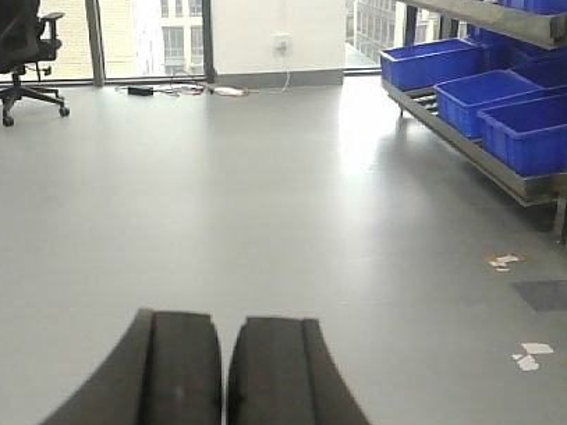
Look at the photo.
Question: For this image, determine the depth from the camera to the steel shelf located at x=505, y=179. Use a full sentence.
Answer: In this image, the depth of the steel shelf located at x=505, y=179 is roughly 8.4 feet.

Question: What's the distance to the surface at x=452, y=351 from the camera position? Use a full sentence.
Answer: The surface at x=452, y=351 appears at a camera distance of 6.0 feet.

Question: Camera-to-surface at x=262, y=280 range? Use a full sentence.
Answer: The camera depth at the surface at x=262, y=280 is 7.1 feet.

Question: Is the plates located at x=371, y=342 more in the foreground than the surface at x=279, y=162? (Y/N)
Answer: I don't see any plates in this image.

